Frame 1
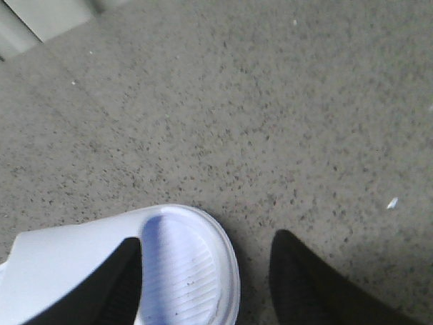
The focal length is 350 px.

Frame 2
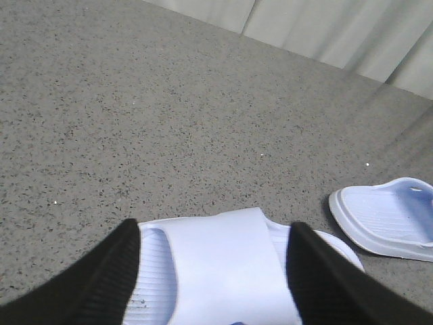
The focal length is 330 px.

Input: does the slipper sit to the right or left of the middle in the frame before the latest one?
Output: Left.
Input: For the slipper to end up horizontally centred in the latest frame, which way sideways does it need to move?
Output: Left.
